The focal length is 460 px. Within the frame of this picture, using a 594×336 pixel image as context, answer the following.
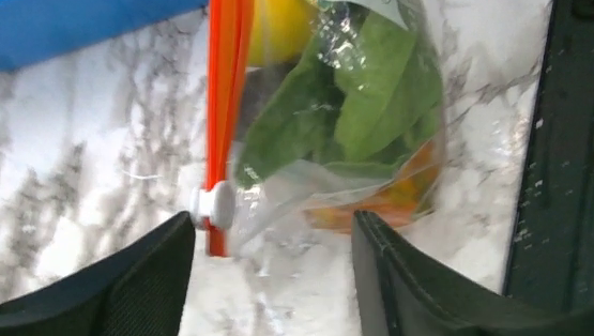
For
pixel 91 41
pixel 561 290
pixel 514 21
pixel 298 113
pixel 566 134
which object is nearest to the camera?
pixel 298 113

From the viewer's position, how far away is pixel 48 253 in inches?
16.08

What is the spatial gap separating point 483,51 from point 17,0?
37.2 cm

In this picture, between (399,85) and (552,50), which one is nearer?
(399,85)

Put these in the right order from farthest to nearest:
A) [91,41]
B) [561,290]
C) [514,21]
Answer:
[91,41] > [514,21] > [561,290]

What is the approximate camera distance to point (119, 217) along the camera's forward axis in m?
0.405

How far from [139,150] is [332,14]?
0.267m

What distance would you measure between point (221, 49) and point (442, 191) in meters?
0.247

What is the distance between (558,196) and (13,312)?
36.8 cm

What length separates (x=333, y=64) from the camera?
0.698ft

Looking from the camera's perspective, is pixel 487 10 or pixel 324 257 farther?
pixel 487 10

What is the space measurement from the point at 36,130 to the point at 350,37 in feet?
1.180

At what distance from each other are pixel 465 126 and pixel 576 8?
5.32 inches

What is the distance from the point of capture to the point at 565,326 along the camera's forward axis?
0.136 feet

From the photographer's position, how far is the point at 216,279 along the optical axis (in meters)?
0.377

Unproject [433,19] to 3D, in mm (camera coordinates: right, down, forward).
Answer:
(119, -128, 400)

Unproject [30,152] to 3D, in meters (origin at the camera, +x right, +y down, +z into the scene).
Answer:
(-0.253, -0.015, 0.437)

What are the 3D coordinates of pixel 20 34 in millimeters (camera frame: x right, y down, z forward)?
(-240, -116, 398)

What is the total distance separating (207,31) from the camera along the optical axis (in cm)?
43.6

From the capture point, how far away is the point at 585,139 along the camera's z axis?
355mm

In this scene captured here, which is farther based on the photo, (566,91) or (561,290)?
(566,91)

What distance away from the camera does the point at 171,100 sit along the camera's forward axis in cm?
42.4

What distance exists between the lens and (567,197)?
13.69 inches
